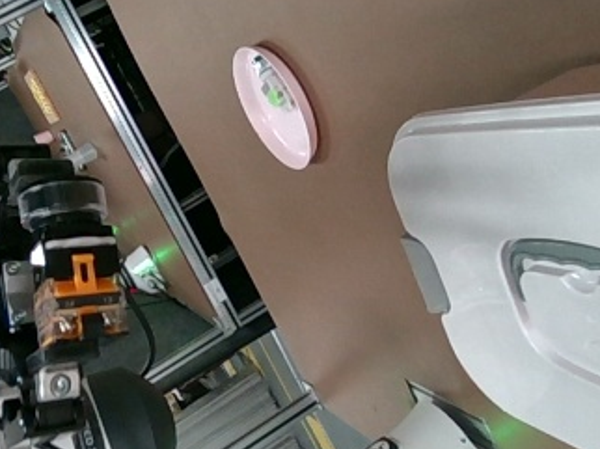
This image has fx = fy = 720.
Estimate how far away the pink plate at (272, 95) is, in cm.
97.6
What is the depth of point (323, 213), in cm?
107.4
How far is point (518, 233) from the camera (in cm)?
41.2
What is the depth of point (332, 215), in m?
1.049
